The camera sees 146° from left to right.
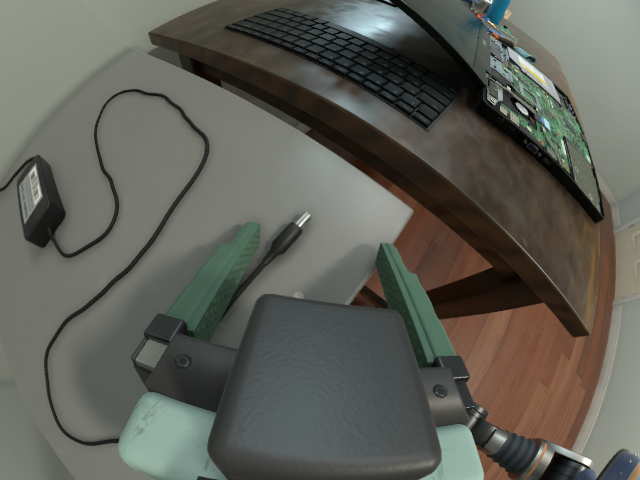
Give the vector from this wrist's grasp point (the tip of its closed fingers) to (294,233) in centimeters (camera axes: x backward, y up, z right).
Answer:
(0.1, 0.7, -1.7)

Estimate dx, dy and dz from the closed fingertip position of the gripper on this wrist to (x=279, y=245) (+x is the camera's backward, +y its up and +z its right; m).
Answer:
(0.005, -0.001, -0.026)

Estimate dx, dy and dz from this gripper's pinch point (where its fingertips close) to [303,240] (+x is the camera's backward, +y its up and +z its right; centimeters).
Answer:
(-1.0, 0.2, -1.1)

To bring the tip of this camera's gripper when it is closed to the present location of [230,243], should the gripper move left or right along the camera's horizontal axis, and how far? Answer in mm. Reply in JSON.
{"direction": "left", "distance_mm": 48}

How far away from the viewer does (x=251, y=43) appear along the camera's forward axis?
22.1 centimetres

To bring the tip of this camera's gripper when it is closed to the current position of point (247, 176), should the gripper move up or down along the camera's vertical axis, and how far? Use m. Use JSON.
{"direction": "up", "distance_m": 0.054}

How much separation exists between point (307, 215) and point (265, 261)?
43mm

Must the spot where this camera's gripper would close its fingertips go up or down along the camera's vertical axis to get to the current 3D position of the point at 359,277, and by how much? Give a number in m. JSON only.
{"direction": "down", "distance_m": 0.024}

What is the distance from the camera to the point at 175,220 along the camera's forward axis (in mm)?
174

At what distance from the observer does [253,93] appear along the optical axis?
1.027 feet

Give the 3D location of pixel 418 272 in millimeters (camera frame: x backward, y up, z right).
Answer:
(-939, -129, 392)

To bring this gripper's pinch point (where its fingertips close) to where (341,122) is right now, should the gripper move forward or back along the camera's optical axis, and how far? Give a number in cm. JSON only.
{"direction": "forward", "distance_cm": 3.2}

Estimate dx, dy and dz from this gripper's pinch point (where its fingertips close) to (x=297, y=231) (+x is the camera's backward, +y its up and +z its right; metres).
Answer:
(-0.001, 0.008, -0.015)

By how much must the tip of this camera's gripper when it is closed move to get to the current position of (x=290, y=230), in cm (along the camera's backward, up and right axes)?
(0.1, 0.9, -1.9)

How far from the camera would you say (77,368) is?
12.1 cm

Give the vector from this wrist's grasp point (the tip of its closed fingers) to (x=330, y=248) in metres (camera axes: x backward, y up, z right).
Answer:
(-0.009, -0.003, 0.008)

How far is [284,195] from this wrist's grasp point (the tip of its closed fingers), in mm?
50

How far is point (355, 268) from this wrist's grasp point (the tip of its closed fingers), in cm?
3.2
